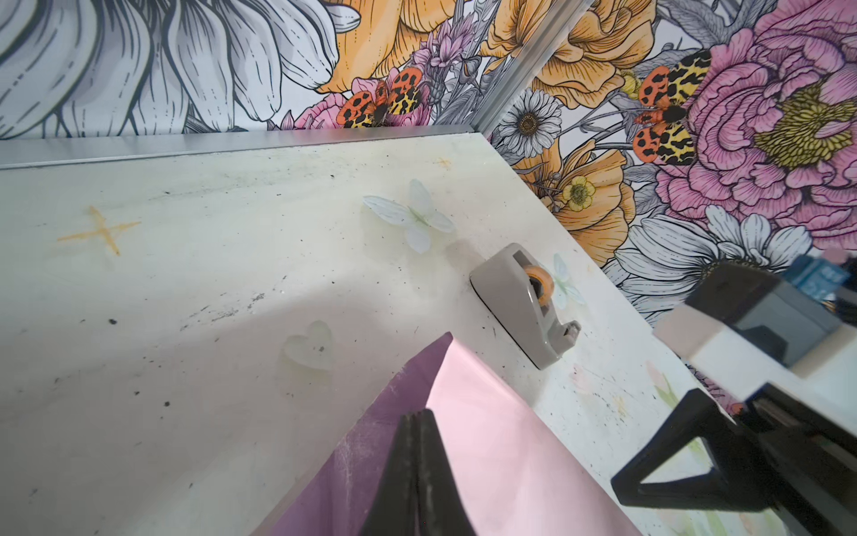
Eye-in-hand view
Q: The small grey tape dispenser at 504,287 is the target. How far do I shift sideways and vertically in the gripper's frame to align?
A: 92 mm to the right, 75 mm down
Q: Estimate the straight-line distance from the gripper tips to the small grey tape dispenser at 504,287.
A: About 233 mm
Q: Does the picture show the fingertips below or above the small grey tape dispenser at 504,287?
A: Below
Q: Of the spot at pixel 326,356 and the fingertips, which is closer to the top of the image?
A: The spot at pixel 326,356
